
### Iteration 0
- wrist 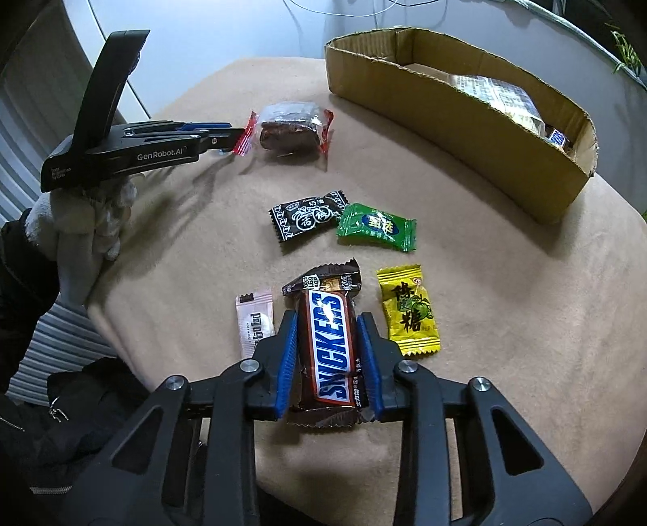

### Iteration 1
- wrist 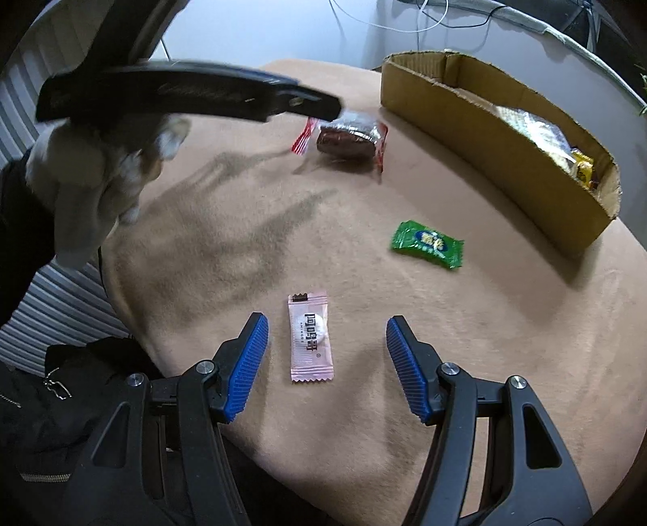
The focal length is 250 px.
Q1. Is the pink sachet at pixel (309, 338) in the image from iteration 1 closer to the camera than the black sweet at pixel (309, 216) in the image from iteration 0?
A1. Yep

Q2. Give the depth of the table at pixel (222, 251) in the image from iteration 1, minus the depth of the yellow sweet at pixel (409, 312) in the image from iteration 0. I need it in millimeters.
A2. 48 mm

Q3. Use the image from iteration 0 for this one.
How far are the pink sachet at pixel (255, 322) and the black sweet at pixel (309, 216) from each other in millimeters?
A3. 68 mm

